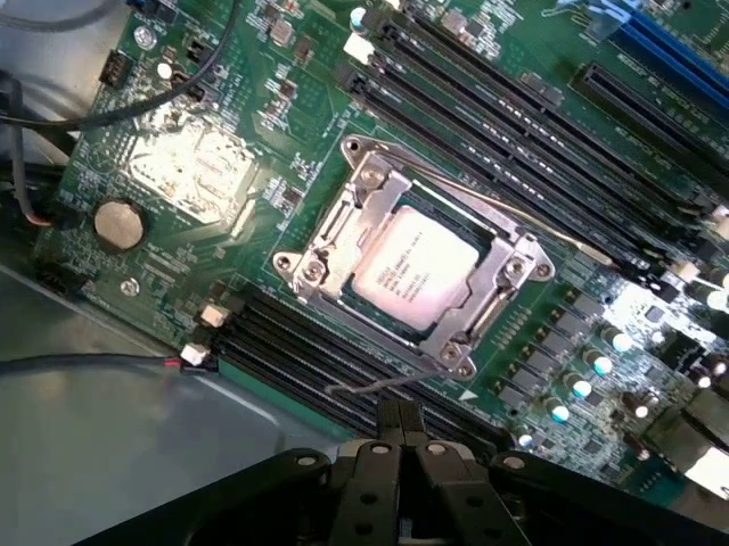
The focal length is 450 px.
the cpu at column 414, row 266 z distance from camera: 18 cm.
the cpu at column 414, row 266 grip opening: 4 cm.
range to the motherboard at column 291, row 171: 18 cm.
